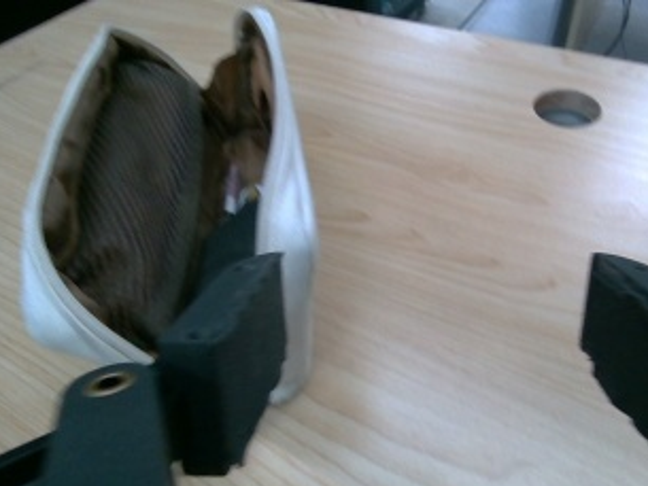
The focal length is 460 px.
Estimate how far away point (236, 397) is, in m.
0.070
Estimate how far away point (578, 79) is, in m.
0.373
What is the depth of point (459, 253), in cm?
26.9
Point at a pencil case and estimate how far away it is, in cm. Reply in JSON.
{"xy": [171, 179], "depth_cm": 22.3}
